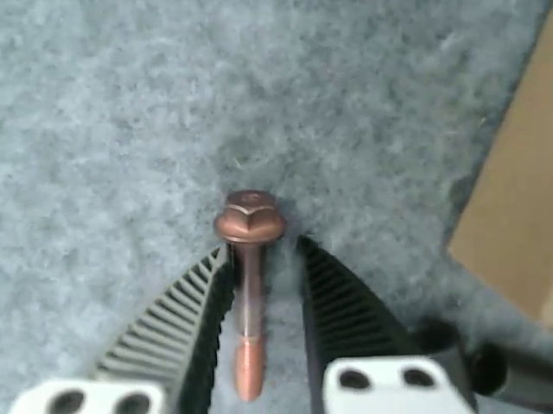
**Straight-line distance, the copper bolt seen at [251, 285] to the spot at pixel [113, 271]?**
4.6 cm.

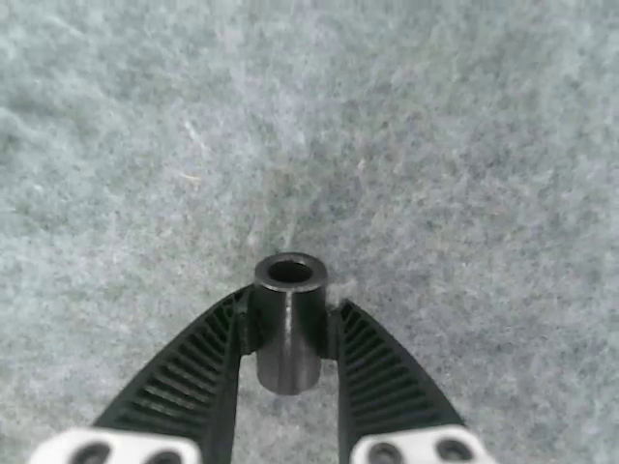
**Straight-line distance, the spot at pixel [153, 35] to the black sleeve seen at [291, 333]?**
9.2 cm.

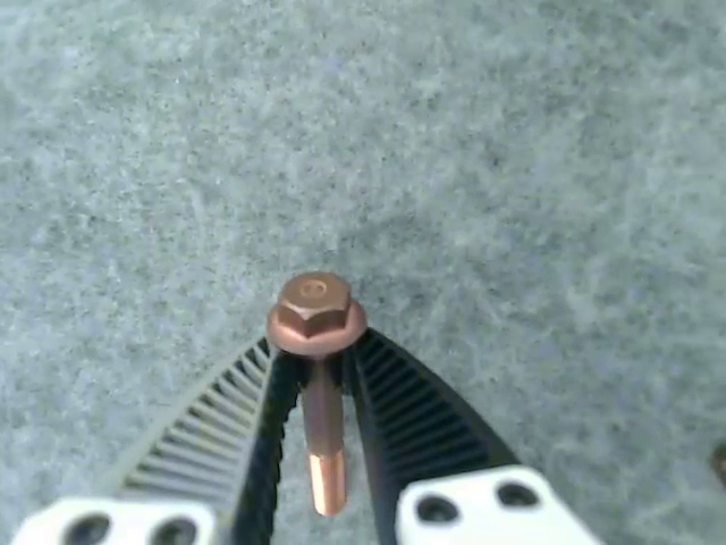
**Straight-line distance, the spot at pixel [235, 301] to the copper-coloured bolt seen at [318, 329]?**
4.8 cm.

